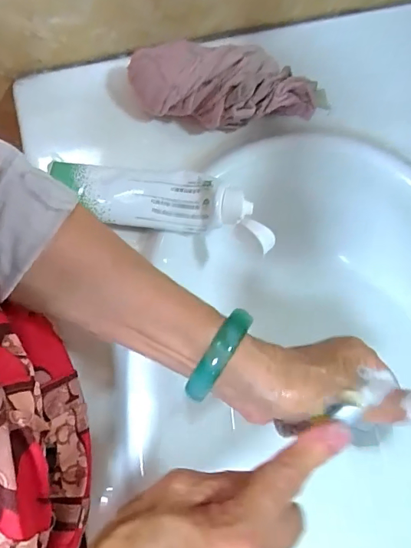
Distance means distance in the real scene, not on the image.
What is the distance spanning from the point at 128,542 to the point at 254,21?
0.440m

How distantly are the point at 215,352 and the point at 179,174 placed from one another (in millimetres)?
179

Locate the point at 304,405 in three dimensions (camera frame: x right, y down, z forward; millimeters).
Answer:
(57, 76, 253)

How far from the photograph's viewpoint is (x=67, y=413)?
30.4 centimetres

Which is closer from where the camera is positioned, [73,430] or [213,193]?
[73,430]

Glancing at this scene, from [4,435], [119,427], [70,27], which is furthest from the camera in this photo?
[70,27]

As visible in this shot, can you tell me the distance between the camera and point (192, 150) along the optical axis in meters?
0.398

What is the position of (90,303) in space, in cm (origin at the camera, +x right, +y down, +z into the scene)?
(-6.8, 1.8, 26.0)

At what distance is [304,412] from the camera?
9.99 inches

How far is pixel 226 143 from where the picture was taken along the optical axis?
0.407 meters

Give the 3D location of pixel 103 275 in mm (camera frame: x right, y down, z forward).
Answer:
(-59, 1, 253)

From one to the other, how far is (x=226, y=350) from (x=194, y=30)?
32.3 centimetres

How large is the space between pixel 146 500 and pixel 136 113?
0.330 meters

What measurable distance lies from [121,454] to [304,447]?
0.175 meters

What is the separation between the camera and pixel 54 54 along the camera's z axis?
414mm

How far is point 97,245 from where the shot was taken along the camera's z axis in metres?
0.259

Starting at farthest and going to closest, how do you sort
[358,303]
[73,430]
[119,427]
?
[358,303], [119,427], [73,430]

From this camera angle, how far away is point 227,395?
26.7 centimetres

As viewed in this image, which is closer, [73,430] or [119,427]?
[73,430]

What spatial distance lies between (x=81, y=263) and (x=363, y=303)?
0.979 ft

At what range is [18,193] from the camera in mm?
242

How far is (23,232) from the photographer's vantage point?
0.784 ft

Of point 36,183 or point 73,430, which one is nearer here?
point 36,183
